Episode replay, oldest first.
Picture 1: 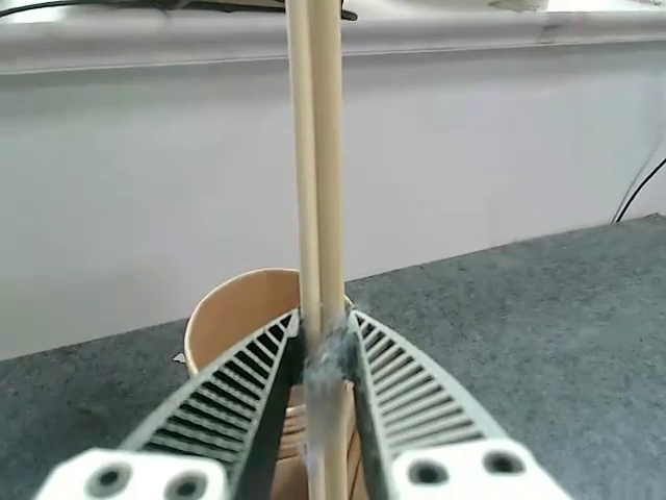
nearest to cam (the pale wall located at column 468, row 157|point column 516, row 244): pale wall located at column 468, row 157
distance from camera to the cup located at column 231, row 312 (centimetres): 22.8
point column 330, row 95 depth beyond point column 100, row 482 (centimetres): 3.3
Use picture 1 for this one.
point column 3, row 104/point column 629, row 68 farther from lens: point column 629, row 68
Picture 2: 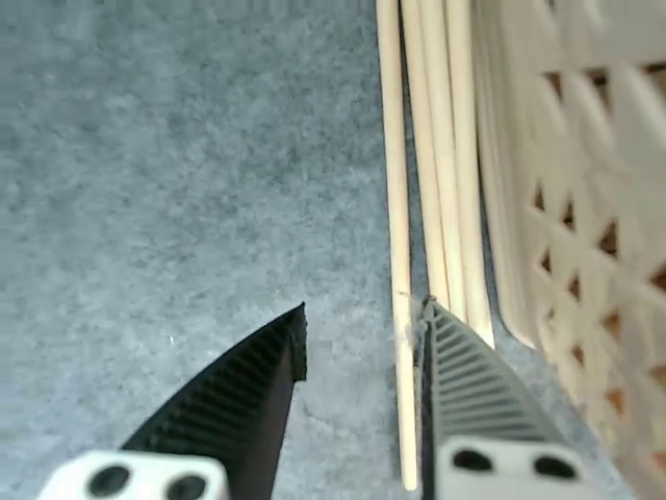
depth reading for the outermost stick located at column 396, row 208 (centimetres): 13.7
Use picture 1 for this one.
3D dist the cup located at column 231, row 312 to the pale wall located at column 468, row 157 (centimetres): 32.4
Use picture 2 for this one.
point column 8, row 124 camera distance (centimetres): 13.9
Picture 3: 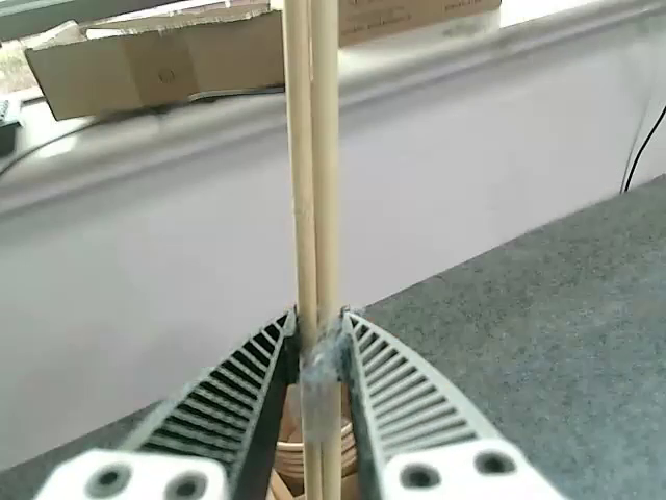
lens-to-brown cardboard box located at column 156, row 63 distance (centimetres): 31.6
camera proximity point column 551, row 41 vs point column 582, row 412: point column 582, row 412
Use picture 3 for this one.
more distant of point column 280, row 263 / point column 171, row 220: point column 280, row 263
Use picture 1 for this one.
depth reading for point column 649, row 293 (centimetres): 50.3
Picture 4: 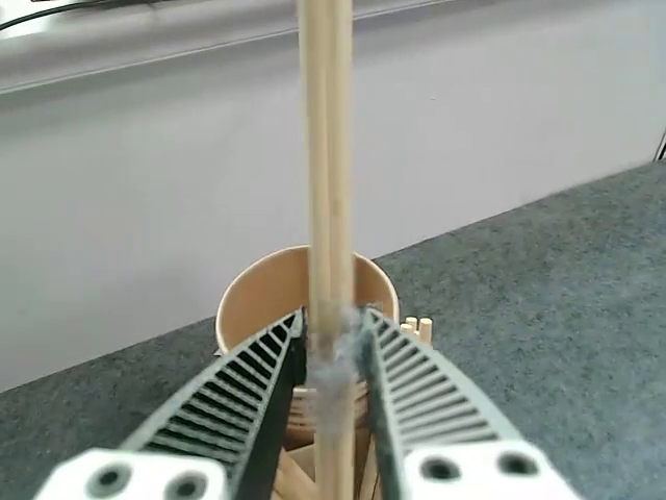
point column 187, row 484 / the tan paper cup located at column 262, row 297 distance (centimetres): 15.4
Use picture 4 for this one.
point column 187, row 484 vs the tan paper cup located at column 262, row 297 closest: point column 187, row 484
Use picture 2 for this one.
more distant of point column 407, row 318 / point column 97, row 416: point column 97, row 416
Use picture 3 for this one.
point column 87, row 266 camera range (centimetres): 37.6
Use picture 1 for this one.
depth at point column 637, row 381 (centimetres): 40.7
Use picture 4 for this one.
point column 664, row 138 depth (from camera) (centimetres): 56.2
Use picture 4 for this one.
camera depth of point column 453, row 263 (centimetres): 46.6
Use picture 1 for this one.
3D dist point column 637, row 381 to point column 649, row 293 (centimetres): 14.0
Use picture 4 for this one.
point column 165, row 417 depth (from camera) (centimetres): 8.9
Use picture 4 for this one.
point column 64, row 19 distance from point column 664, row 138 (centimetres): 62.3
